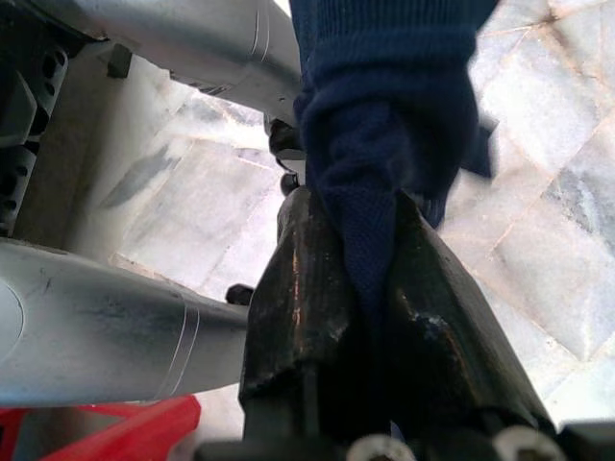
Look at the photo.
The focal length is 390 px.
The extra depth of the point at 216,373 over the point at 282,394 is 25.2 cm.
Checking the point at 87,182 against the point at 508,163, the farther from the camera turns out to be the point at 87,182.
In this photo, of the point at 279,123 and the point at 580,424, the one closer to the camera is the point at 580,424.
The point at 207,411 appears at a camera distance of 79.5 cm.
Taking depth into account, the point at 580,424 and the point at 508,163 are 81.4 cm apart.
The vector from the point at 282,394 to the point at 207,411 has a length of 82.9 cm.
